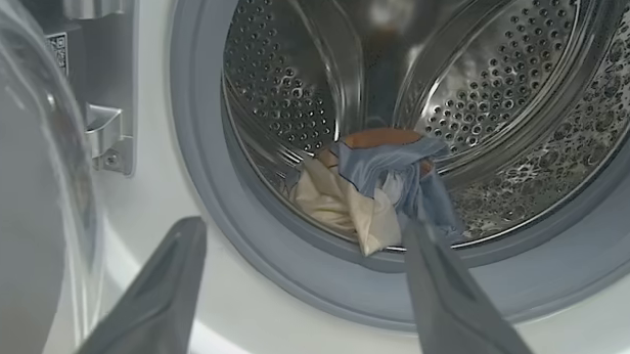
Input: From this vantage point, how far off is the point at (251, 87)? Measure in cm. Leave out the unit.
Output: 67.3
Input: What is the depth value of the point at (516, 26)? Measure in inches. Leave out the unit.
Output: 25.1
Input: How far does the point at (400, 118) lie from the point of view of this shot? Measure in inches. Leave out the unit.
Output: 27.3
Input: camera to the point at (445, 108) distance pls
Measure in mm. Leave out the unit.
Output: 694
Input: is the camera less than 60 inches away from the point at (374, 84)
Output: Yes
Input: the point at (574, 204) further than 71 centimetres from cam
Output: No
